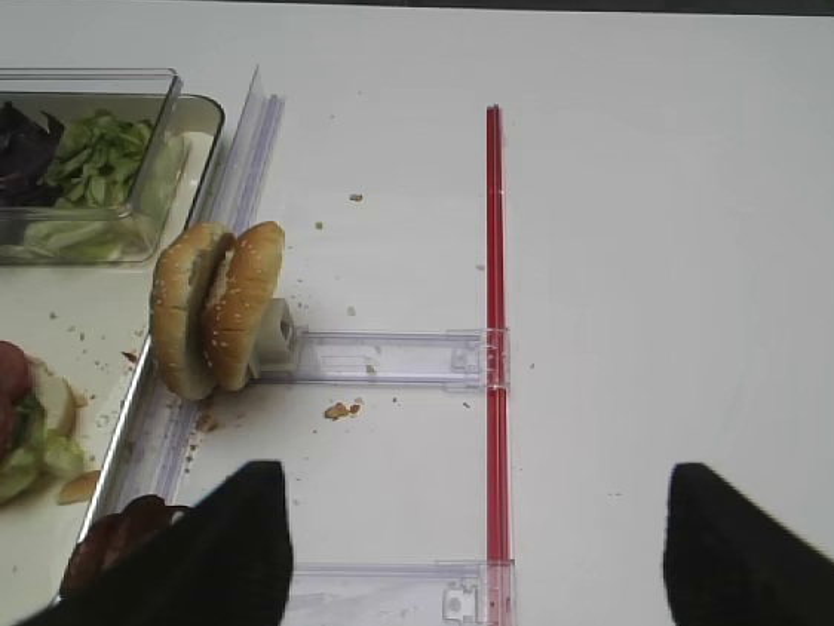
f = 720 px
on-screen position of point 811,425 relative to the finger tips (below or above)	above
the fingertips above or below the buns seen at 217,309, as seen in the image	below
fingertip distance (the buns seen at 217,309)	10 inches
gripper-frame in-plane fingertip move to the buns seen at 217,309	left: 5 inches and down: 2 inches
